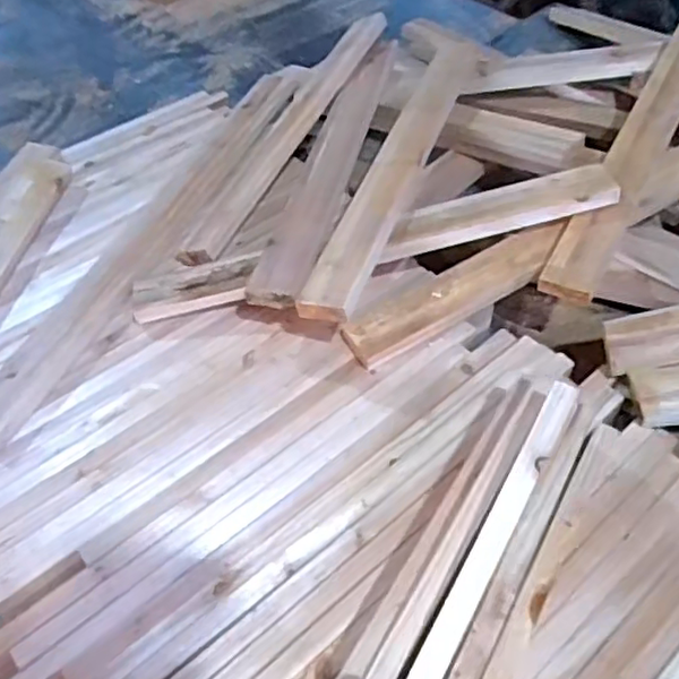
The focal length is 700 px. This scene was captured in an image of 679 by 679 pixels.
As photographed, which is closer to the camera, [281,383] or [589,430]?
[589,430]

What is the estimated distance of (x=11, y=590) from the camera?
22.04 inches

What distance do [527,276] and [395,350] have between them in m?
0.153

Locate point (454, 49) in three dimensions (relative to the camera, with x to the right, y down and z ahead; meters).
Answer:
(0.156, -0.393, 0.951)

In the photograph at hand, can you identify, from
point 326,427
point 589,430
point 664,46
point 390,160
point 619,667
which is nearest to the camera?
point 619,667

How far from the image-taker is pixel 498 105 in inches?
37.12

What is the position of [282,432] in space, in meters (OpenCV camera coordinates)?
(-0.052, 0.085, 0.643)

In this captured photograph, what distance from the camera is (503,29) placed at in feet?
3.906

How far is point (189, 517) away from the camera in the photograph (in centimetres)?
59.2

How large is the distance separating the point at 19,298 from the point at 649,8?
6.417ft

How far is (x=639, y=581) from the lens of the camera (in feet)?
1.798

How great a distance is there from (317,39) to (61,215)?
0.589 m

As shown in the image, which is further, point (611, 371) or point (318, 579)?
point (611, 371)

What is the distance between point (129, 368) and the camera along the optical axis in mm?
697

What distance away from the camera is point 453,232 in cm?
71.2

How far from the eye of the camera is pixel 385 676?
1.464ft

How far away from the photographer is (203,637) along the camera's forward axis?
0.531 meters

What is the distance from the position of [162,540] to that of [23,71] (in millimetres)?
921

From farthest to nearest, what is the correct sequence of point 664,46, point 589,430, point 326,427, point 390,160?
point 664,46, point 390,160, point 326,427, point 589,430

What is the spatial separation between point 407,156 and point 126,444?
42.0cm

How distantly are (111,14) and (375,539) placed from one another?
3.647 feet

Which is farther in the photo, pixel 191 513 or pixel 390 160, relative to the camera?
pixel 390 160

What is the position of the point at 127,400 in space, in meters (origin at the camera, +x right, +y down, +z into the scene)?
(-0.203, 0.058, 0.672)
